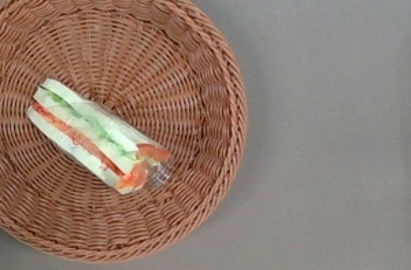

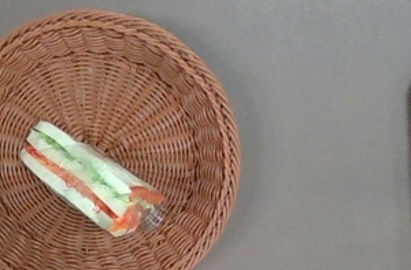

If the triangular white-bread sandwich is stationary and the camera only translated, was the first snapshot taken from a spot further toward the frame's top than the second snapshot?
no

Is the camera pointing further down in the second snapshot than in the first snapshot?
no

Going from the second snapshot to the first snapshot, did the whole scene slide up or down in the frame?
up

